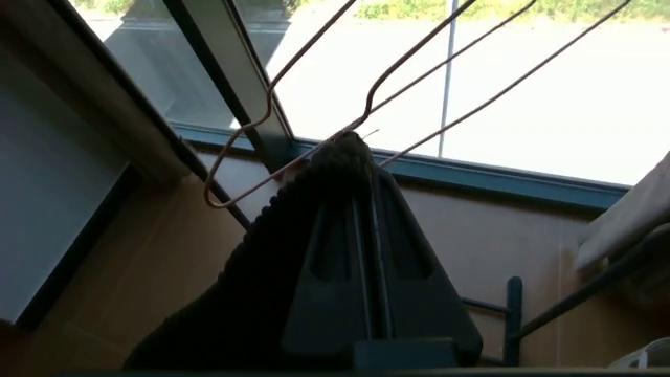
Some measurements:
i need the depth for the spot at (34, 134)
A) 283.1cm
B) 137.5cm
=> B
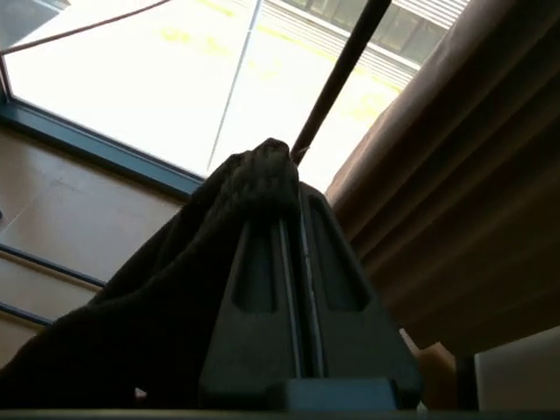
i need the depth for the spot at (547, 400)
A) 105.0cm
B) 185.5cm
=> A
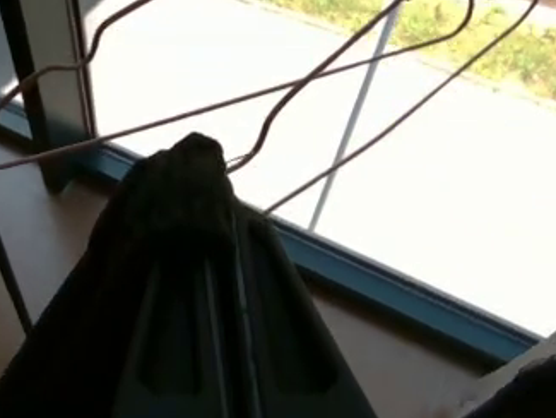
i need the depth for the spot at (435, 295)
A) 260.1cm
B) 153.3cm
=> B
